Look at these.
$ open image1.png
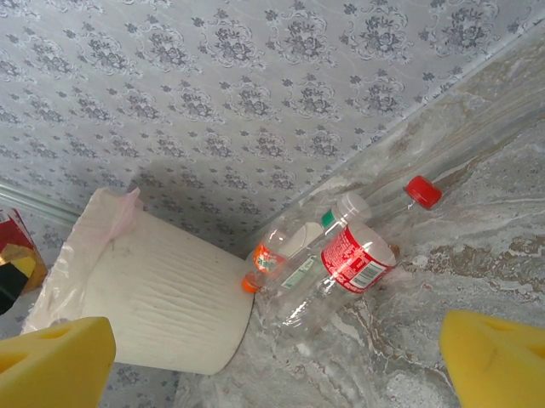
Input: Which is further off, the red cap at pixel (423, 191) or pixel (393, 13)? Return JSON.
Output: {"value": "pixel (393, 13)"}
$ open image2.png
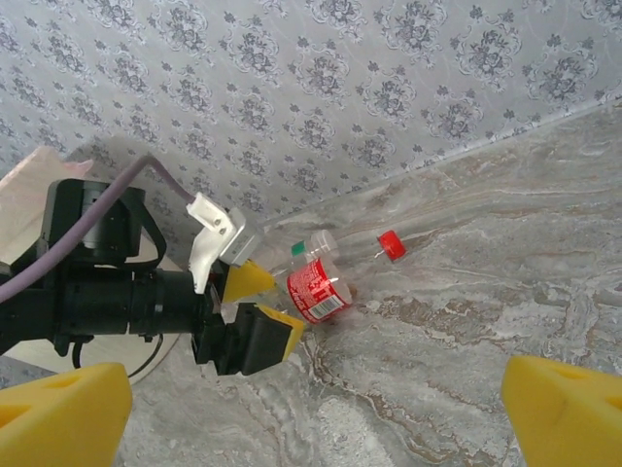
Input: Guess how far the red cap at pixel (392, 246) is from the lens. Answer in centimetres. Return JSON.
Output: {"value_cm": 38.9}
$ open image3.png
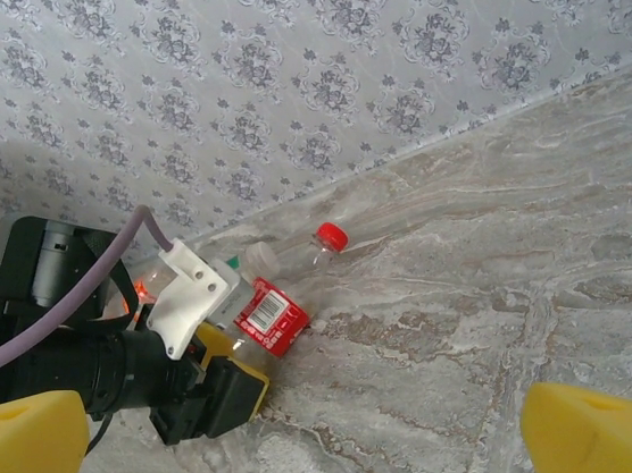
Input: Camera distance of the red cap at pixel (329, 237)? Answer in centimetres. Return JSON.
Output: {"value_cm": 42.4}
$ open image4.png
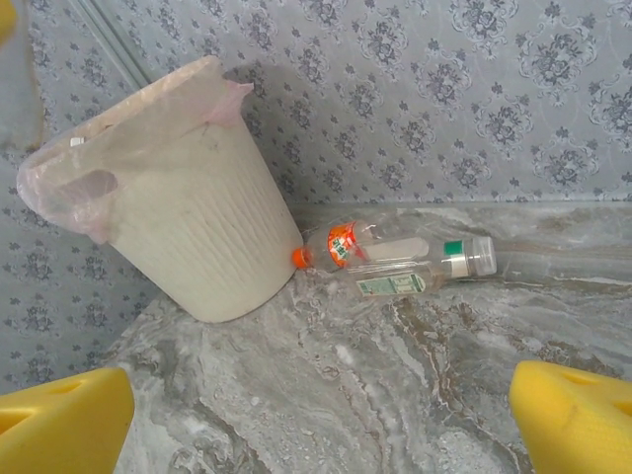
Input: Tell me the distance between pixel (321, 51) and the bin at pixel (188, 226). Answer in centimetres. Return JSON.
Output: {"value_cm": 28.7}
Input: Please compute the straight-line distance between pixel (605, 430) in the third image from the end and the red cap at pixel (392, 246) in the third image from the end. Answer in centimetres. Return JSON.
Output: {"value_cm": 32.9}
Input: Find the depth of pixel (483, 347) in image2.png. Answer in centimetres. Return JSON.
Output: {"value_cm": 31.5}
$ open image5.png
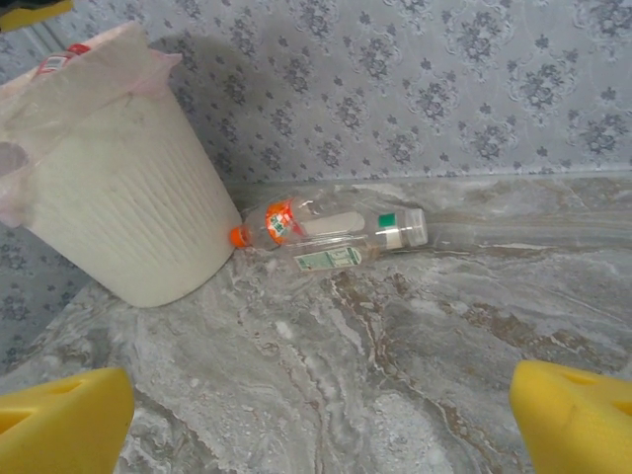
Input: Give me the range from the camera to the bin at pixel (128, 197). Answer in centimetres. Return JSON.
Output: {"value_cm": 43.2}
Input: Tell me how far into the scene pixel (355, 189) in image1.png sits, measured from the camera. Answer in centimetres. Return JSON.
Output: {"value_cm": 46.1}
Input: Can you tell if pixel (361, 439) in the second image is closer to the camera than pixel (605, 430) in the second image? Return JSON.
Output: {"value": false}
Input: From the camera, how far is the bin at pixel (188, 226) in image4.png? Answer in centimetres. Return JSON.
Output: {"value_cm": 45.8}
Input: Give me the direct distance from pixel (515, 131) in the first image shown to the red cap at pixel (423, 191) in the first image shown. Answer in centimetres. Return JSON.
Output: {"value_cm": 9.6}
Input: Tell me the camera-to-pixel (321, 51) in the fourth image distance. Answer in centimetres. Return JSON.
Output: {"value_cm": 50.9}
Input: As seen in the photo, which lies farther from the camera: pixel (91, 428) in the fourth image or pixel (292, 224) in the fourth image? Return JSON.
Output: {"value": "pixel (292, 224) in the fourth image"}
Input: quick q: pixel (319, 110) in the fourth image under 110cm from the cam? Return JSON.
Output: {"value": true}
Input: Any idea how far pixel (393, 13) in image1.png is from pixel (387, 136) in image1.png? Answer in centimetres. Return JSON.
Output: {"value_cm": 15.1}
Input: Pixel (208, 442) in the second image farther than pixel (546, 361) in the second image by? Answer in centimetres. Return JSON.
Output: {"value_cm": 33.5}
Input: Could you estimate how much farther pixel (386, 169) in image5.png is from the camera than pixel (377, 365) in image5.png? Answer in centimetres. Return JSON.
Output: {"value_cm": 21.8}
